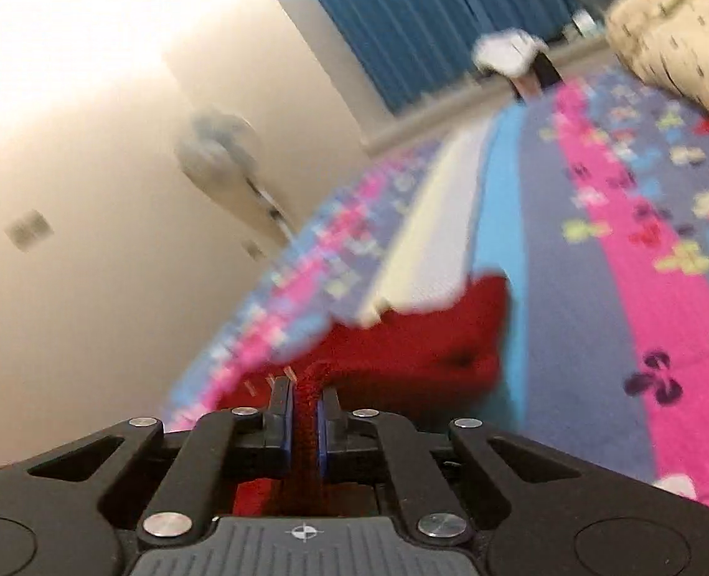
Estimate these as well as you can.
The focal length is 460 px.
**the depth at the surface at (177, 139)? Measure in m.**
2.257

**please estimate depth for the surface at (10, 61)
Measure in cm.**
144.8

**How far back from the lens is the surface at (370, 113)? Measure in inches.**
99.0

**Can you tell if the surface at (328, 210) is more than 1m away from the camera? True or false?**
True.

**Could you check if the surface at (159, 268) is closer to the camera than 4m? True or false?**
True.

